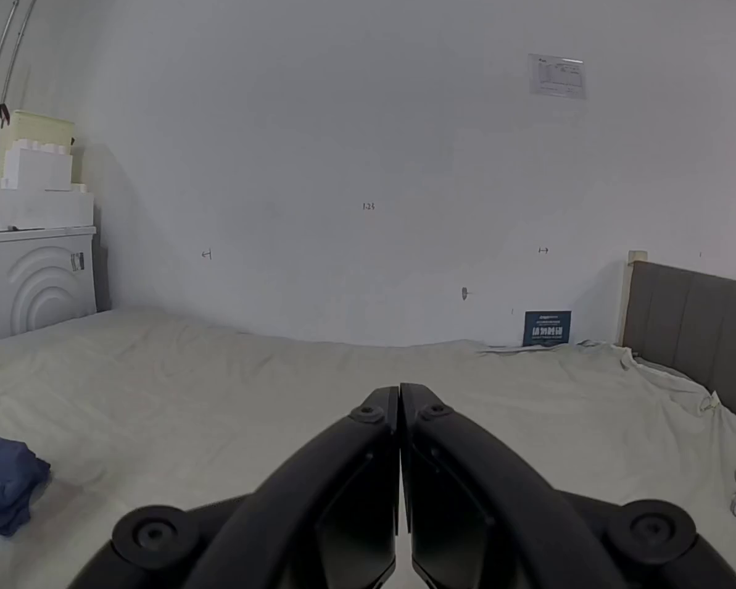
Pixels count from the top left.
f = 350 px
<question>I need the actual distance from the surface at (429, 211) to the surface at (211, 4), not the on-screen one. Measure in centimeters.</question>
<answer>about 134.9 cm</answer>
<question>Depth of the surface at (448, 320) from the viewer (centimeters)?</question>
<answer>about 120.3 cm</answer>
<question>Please tell me the depth of the surface at (335, 302) as seen from the camera. Measure in centimeters.</question>
<answer>about 125.4 cm</answer>
